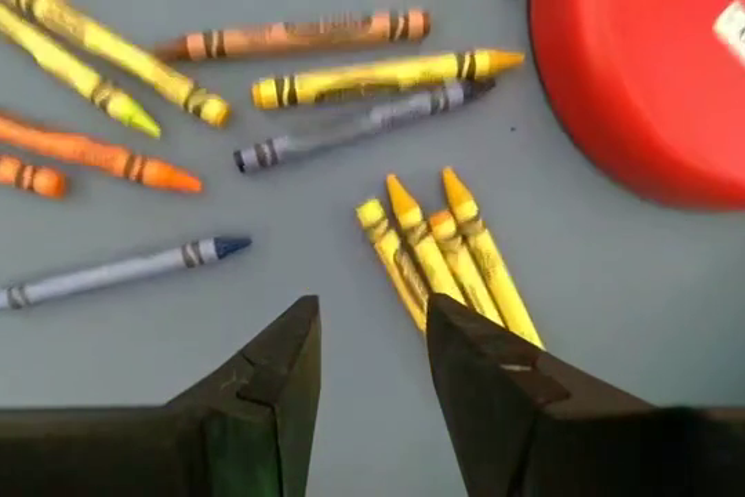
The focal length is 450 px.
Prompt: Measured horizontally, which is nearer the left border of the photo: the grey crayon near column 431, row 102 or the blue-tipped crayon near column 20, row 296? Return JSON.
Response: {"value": "the blue-tipped crayon"}

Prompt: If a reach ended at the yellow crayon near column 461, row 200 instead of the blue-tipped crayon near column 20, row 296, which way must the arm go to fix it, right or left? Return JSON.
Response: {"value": "left"}

